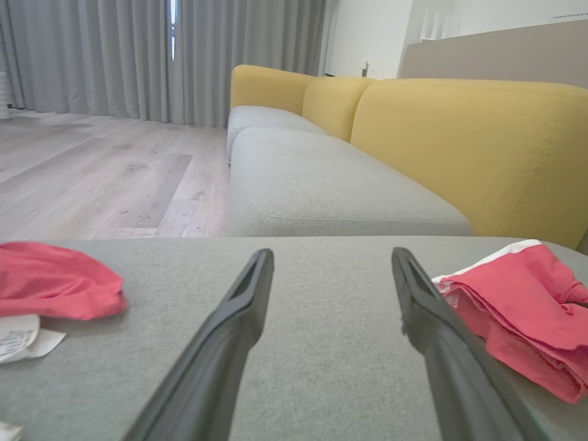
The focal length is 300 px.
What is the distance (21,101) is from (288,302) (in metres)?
3.927

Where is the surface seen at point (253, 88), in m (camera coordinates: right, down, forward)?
(-0.328, -1.091, 2.573)

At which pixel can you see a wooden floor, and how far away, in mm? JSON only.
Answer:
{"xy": [79, 177], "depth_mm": 1560}

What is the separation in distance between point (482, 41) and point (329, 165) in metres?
0.906

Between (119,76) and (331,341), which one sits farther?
(119,76)

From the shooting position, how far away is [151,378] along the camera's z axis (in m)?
0.190

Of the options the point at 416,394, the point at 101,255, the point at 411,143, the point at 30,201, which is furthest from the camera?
the point at 30,201

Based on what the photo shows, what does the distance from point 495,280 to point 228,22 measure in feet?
11.693

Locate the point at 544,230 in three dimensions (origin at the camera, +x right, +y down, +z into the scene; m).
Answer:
(0.606, 0.023, 0.649)

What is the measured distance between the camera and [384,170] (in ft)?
3.040

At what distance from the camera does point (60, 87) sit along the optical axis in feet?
10.027

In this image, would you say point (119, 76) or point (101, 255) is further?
point (119, 76)

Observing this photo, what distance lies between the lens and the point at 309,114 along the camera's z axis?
2.395 metres

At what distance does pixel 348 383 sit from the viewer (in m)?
0.193

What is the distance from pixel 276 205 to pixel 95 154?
1.829m

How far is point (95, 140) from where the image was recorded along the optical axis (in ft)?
7.438

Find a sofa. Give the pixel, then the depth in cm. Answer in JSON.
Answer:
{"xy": [490, 141], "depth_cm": 69.7}

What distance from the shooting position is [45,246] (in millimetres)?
295

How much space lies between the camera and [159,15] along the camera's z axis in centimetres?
297.0
